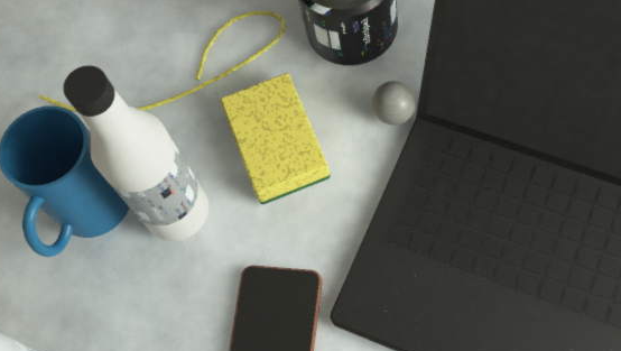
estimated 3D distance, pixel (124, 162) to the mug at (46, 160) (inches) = 6.5
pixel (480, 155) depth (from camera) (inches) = 30.7
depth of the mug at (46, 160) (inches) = 31.3
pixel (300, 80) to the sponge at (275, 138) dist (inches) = 3.2
